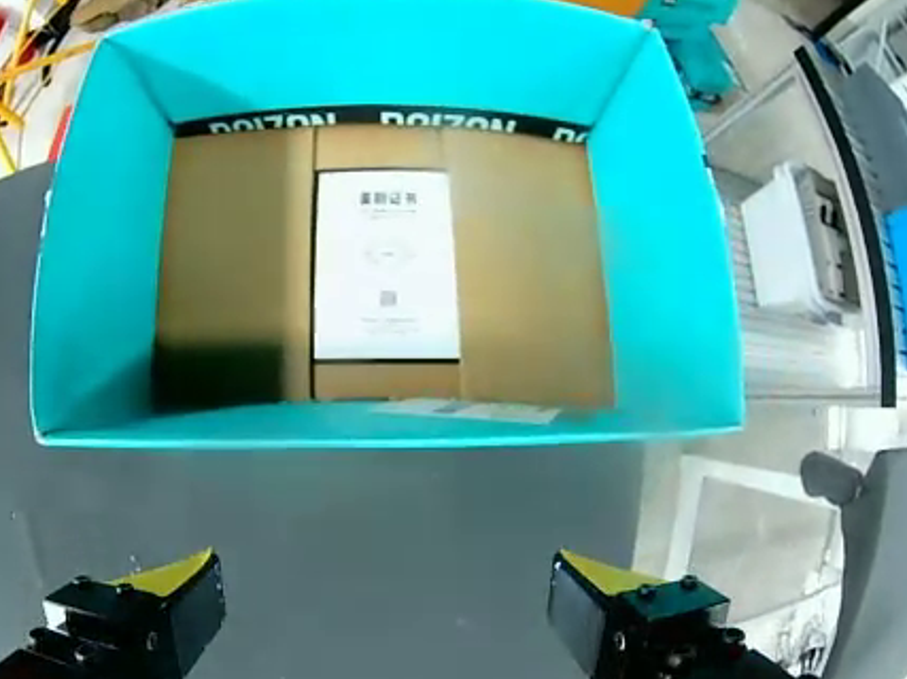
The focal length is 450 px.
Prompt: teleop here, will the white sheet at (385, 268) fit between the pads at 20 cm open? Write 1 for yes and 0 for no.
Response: 1

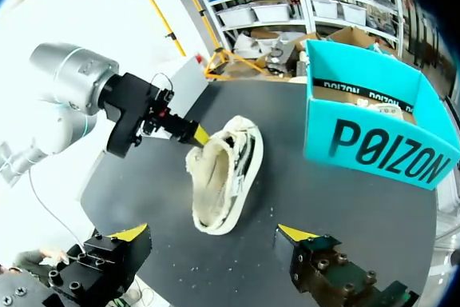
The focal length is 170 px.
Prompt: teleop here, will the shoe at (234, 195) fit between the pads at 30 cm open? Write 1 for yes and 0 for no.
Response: 1

